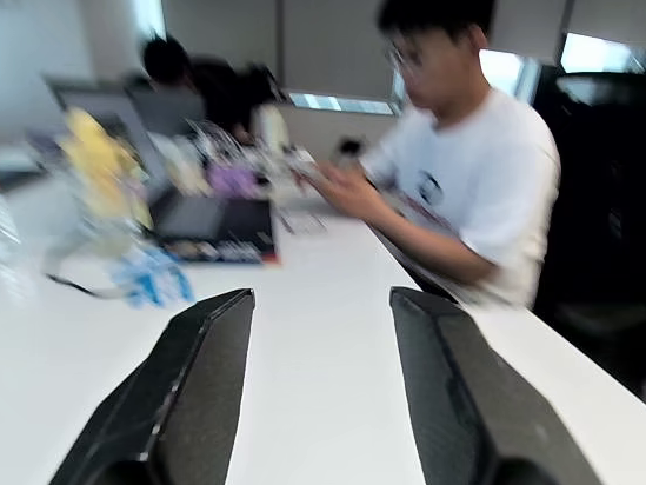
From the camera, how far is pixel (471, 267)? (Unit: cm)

The camera is 63.0 centimeters from pixel (471, 267).

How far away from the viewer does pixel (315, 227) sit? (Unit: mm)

Maybe 677 millimeters.

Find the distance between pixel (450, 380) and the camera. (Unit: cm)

Somewhere near 5.9 centimeters.

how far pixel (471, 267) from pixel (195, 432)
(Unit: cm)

~63.8 centimeters

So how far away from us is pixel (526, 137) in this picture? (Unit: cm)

It's about 63.3 centimeters away.

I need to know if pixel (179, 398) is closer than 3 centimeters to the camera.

no

